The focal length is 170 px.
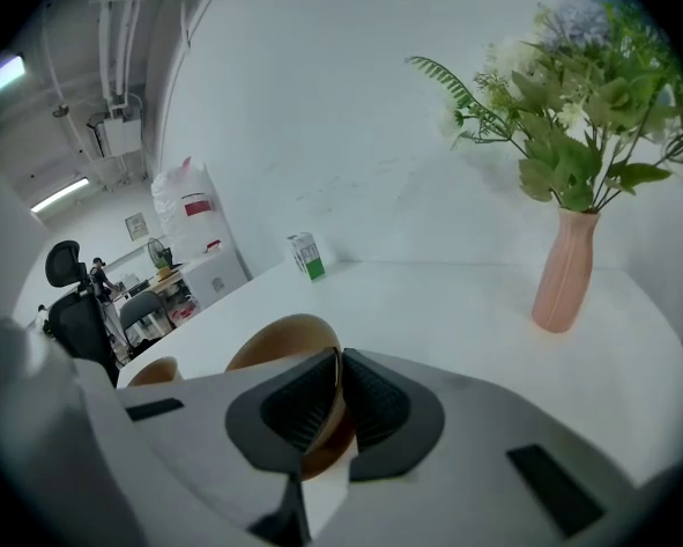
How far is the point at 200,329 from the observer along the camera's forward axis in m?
0.333

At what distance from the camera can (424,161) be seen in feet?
0.809

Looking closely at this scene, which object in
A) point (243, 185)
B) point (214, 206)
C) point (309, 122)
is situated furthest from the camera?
point (214, 206)

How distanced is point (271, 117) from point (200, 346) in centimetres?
57.2

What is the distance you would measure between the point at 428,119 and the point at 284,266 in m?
0.526

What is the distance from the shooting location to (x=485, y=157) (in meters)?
0.191

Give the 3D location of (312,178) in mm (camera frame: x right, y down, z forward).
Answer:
(-70, -228, 386)

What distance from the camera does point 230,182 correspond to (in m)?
0.598

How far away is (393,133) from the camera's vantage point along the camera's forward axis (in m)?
0.248

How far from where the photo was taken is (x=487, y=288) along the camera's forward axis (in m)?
0.220

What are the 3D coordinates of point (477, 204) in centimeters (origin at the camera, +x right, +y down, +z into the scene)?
(22.4, -11.2, 23.3)

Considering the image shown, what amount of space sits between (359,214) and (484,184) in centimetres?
24.4

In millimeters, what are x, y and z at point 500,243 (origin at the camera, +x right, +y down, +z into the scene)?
(273, -49, 237)

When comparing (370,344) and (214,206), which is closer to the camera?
(370,344)

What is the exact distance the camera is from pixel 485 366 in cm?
13.3

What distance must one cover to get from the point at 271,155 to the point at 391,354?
21.57 inches

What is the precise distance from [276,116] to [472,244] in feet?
1.775

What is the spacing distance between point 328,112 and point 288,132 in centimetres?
13.0

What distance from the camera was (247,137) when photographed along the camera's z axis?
42.7 cm

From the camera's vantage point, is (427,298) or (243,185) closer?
(427,298)

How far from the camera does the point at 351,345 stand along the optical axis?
0.211m

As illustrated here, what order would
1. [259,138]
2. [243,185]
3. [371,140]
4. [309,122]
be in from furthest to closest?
[243,185]
[259,138]
[309,122]
[371,140]

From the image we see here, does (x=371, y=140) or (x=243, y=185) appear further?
(x=243, y=185)
